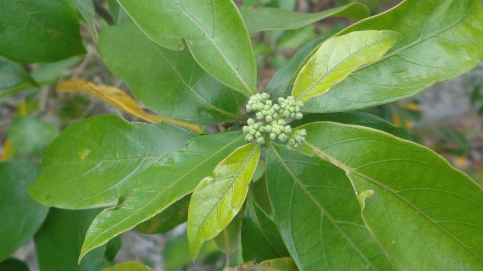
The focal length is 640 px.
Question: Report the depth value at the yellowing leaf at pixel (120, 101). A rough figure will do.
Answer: 25 cm

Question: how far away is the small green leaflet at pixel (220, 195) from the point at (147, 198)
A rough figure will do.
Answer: 2 cm

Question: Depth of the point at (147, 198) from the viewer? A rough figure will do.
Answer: 19 cm

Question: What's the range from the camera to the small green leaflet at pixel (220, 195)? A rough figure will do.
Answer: 19 cm

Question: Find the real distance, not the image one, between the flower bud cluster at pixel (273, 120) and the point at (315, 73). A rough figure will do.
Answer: 2 cm

